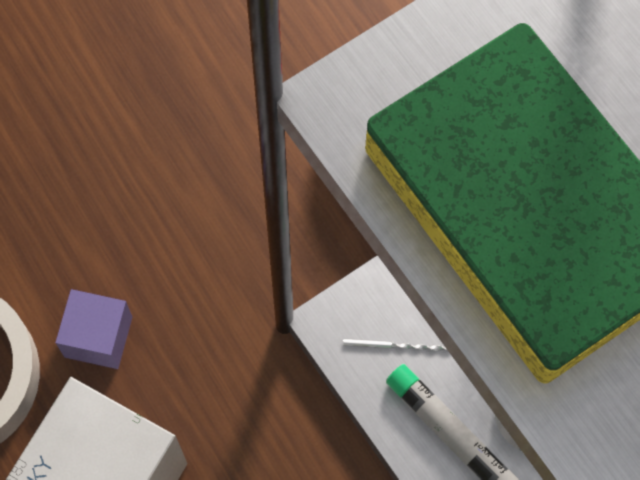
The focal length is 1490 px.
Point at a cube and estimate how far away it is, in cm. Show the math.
Pixel: (94, 329)
Edges: (87, 361), (101, 296)
Size in the image = √((101 − 87)² + (361 − 296)²) = 66 px
Real size ≈ 3.9 cm
Depth = focal length × real size ÷ size in the image = 1490 × 3.9 ÷ 66 = 88.0 cm
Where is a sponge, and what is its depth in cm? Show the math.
Pixel: (521, 196)
Edges: (440, 73), (630, 326)
Size in the image = √((630 − 440)² + (326 − 73)²) = 316 px
Real size ≈ 11.2 cm
Depth = focal length × real size ÷ size in the image = 1490 × 11.2 ÷ 316 = 52.8 cm
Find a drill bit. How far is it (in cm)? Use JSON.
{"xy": [390, 345], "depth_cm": 84.1}
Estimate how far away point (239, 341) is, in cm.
86.3
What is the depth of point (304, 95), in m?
0.562
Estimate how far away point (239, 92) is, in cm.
91.5
